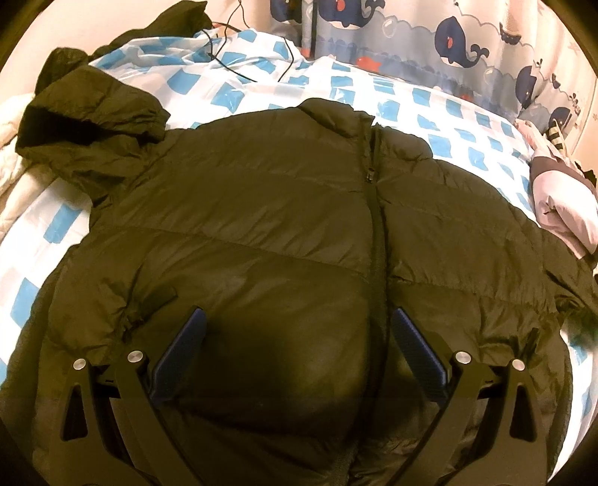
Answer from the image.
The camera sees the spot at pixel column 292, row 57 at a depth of 50.9cm.
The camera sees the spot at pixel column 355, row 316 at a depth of 12.4cm.
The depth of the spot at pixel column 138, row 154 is 19.8cm.
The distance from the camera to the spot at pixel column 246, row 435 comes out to 8.0cm.
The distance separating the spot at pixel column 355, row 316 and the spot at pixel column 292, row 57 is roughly 69.5cm.
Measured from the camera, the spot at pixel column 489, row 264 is 15.5cm away.
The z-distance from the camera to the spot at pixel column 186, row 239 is 14.2cm.
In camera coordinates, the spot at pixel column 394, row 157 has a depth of 28.7cm.
